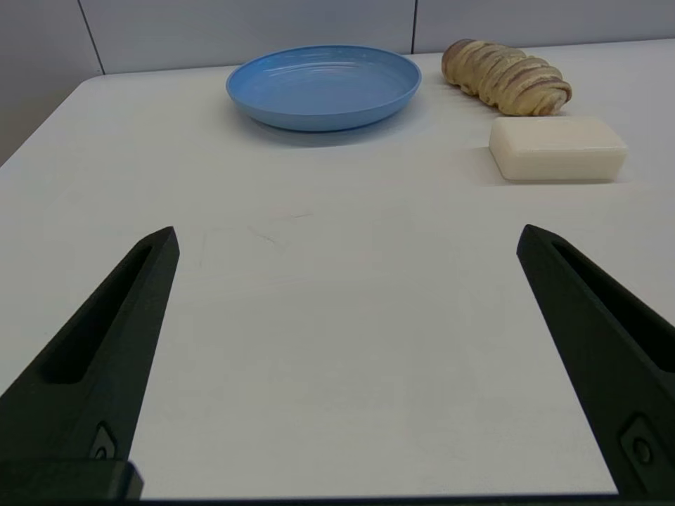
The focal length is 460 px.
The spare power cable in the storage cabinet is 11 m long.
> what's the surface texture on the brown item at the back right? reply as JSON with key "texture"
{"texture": "ridged, twisted bands"}
> Need to know the nearer one: the spot at (445, 476) or the spot at (91, 175). Tell me briefly.
Closer: the spot at (445, 476)
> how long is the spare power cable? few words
11 m
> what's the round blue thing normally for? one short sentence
It's normally used for holding or serving food.
> I want to know how far the spot at (237, 167) is from the camera. Answer in a sentence.
I'd estimate 39.0 centimetres.
> Estimate how far from the lens the long bread @ (507, 77) is. Answer in a sentence.
The camera is 43.4 centimetres from the long bread @ (507, 77).
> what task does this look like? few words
Tabletop pick-and-place, nothing grasped yet
